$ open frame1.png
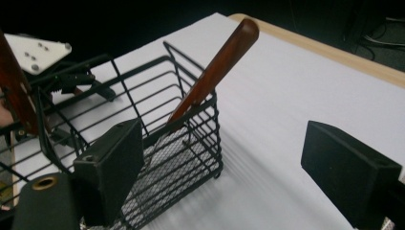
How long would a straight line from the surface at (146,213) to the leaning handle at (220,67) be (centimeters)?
18.3 cm
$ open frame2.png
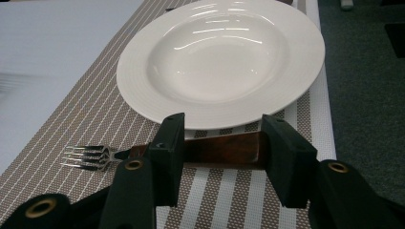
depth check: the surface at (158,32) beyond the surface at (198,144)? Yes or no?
Yes
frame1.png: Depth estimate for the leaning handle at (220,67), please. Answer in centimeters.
11.7 cm
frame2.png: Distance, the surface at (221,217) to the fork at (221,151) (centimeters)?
8.2 cm
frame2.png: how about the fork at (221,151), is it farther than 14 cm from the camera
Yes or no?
No
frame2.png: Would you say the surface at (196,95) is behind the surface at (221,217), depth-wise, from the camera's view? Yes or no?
Yes
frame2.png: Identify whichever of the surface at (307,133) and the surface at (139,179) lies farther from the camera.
The surface at (307,133)
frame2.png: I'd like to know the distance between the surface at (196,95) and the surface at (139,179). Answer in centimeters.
16.6 cm
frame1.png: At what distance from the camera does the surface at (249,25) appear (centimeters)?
10.3 cm
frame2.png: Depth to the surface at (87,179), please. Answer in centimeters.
19.1 cm
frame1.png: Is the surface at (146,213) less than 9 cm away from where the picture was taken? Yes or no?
No
